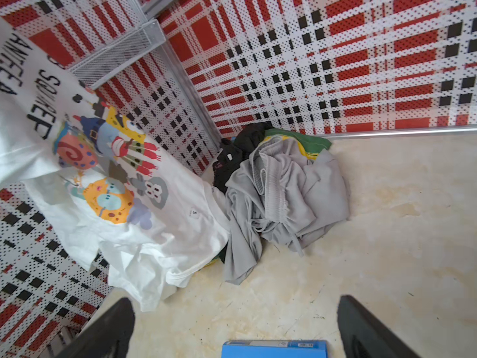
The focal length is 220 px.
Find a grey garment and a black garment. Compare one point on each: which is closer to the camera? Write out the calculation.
Grey garment: at (285, 195), depth ~ 41.1 cm
Black garment: at (250, 137), depth ~ 63.1 cm
Compare the depths: 41.1 < 63.1
Closer: grey garment
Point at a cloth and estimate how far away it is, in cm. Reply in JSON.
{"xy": [120, 199], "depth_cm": 30.1}
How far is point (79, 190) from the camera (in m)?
0.288
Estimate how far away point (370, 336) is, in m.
0.073
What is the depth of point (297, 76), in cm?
59.2
